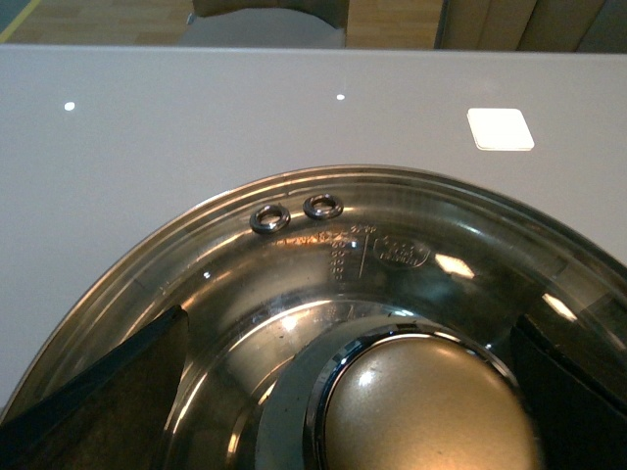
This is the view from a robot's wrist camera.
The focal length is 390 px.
<question>In terms of distance to the camera, which is greater: the point at (342, 188) or the point at (513, 156)?</question>
<answer>point at (513, 156)</answer>
<question>Depth estimate for the point at (254, 245), please. In inches, please. Roughly is fine. Just the number.</question>
<answer>7</answer>
<question>Which has the larger distance to the camera, the point at (492, 249) or the point at (512, 168)?</question>
<answer>point at (512, 168)</answer>
<question>what depth is the point at (583, 247) at
In inches, please. Roughly is fine. Just the number.</question>
<answer>6</answer>
<question>Would the point at (201, 277) be more than 20 in from the camera in this shot? Reply YES or NO.</question>
<answer>NO.</answer>
